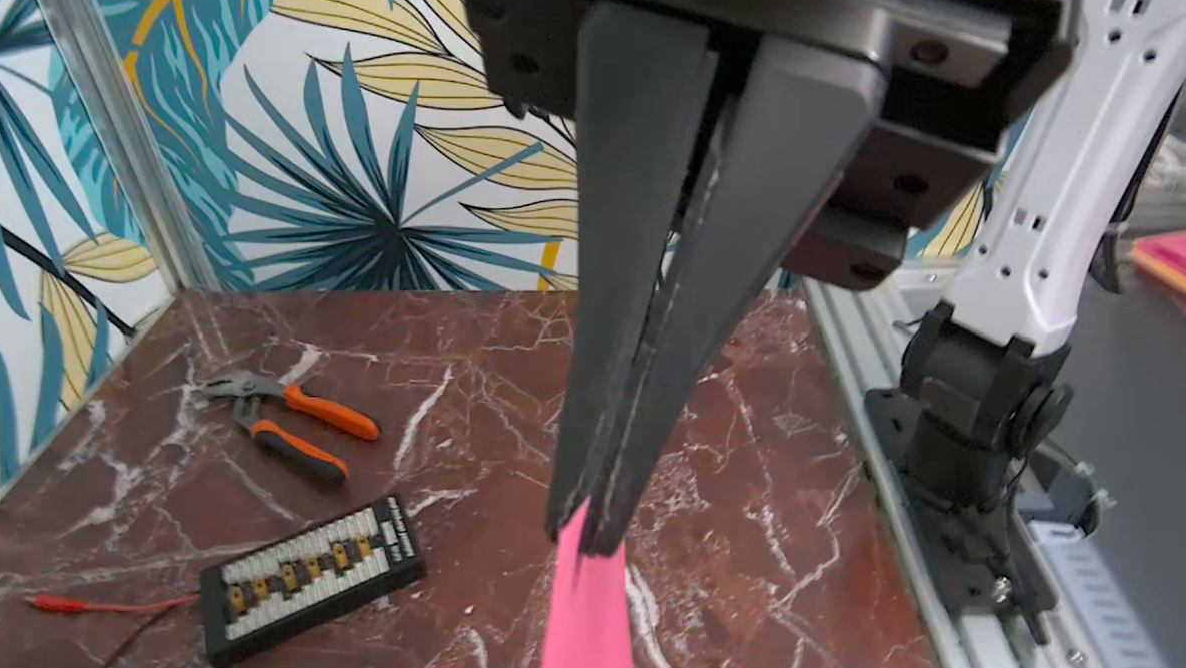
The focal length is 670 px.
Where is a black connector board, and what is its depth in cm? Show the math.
Position in the image: (319, 574)
Edge pixels: (287, 537), (323, 622)
Apparent size = √((323 - 287)² + (622 - 537)²) = 92 px
Physical size ≈ 6.6 cm
Depth = focal length · physical size / apparent size = 670 · 6.6 / 92 = 48.1 cm
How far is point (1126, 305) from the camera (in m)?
0.673
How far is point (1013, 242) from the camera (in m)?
0.390
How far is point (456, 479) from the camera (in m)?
0.551
